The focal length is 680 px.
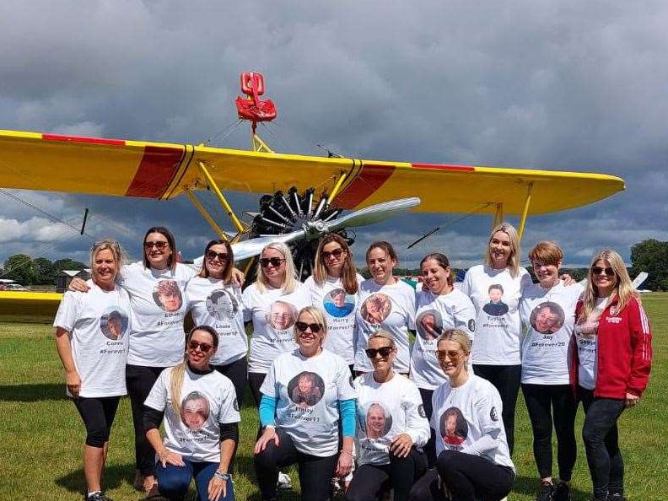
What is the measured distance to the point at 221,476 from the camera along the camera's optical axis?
4207mm

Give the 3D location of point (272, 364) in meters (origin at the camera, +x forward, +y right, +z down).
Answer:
(4.46, -0.40, 0.74)

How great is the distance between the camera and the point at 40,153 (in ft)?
29.2

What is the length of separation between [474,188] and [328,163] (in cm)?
292

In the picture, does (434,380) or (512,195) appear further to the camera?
(512,195)

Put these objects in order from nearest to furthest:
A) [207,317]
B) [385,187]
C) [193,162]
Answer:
[207,317], [193,162], [385,187]

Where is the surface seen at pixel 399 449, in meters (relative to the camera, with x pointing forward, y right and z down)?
(4.09, 0.39, 1.18)

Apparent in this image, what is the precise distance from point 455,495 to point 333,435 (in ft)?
2.69

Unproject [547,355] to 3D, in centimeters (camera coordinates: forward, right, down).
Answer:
(463, 143, 70)

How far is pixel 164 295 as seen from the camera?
483cm

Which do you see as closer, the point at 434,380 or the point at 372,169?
the point at 434,380

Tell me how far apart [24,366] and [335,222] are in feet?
19.7

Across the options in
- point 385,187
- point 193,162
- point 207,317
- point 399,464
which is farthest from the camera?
point 385,187

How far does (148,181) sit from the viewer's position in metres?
10.5

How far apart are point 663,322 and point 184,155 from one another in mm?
22323

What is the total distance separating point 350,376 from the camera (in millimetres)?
4500

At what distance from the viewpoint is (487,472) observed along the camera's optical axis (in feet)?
13.3

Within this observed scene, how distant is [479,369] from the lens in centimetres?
489

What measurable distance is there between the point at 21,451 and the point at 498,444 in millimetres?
4147

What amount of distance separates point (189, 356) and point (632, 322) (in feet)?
9.02

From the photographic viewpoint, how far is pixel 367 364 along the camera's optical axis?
198 inches

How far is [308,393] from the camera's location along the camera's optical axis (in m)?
4.30

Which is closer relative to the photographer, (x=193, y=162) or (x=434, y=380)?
(x=434, y=380)
